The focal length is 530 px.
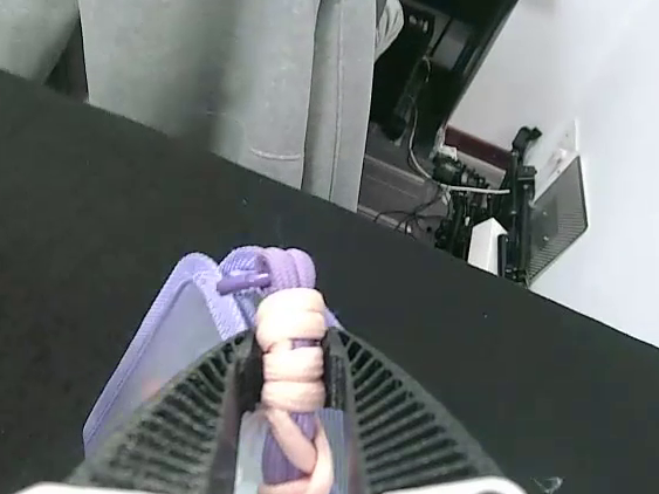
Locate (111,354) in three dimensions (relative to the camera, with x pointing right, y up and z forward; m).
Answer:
(-0.146, -0.072, 0.355)

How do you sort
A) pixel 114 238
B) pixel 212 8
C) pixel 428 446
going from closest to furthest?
pixel 428 446 < pixel 114 238 < pixel 212 8

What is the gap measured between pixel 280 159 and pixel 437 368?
30.3 cm

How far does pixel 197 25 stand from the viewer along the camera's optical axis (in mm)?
535

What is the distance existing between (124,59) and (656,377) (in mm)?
582

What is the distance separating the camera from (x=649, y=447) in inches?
16.56

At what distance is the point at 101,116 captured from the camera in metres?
0.472

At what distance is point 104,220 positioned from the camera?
1.351 feet

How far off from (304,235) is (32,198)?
0.704ft

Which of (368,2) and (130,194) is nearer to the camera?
(130,194)

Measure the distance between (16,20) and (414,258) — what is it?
1.527ft

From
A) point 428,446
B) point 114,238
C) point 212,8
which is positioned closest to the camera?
point 428,446

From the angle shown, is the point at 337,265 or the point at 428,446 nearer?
the point at 428,446

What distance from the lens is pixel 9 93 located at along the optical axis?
1.506ft

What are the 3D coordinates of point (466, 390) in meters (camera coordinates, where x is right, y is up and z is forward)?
(0.105, -0.110, 0.409)

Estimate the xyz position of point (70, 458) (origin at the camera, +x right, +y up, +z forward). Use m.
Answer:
(-0.153, -0.125, 0.313)

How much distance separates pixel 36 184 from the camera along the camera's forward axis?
1.360 feet

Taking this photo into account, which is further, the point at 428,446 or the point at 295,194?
the point at 295,194

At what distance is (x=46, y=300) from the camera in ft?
1.194

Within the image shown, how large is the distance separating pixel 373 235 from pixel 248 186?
0.120m

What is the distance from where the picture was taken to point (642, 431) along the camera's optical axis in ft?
1.404

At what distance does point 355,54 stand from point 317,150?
11.7 centimetres

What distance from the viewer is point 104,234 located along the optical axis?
405mm
